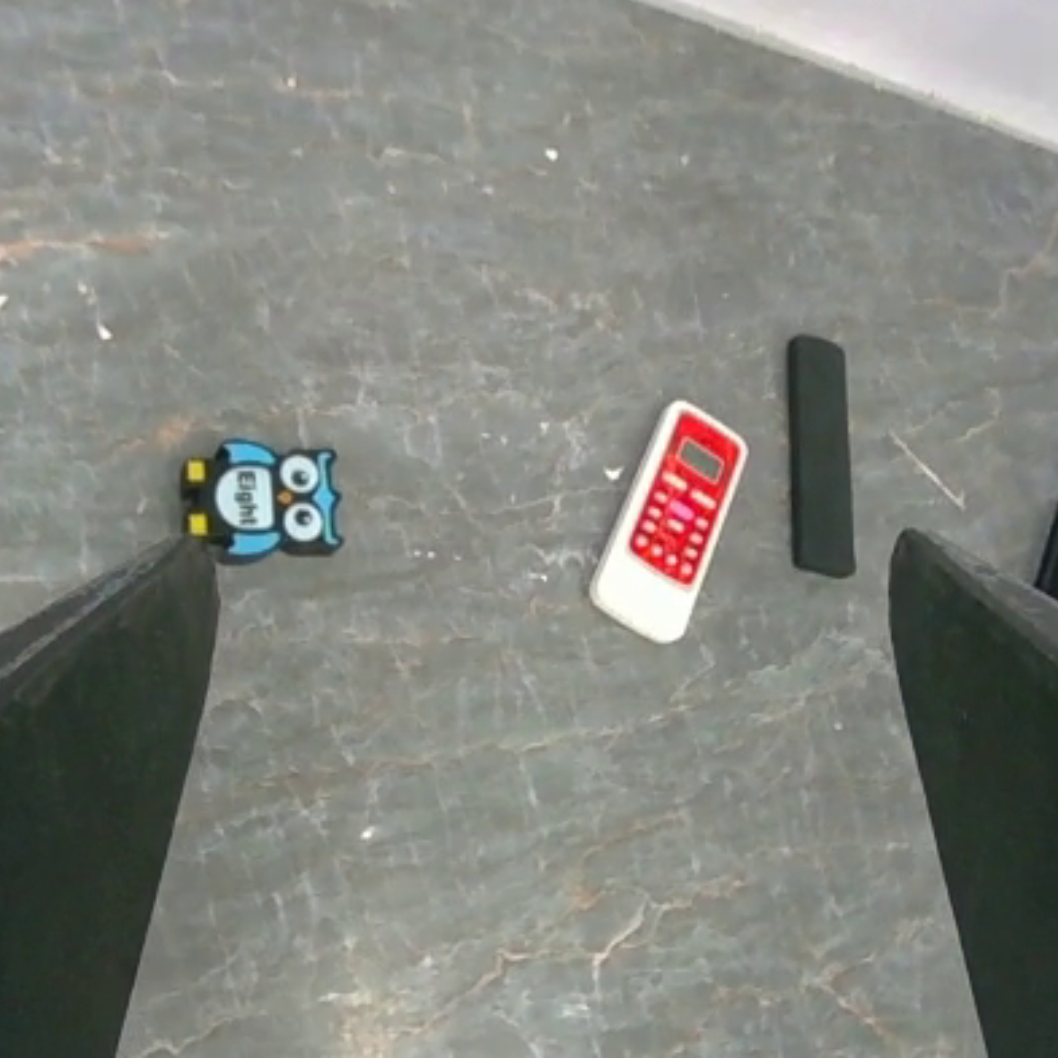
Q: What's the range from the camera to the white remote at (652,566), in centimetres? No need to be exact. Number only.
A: 61
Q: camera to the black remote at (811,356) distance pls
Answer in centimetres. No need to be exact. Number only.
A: 72
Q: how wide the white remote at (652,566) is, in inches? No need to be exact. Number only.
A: 2
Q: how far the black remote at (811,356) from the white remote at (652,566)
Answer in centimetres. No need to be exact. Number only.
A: 19
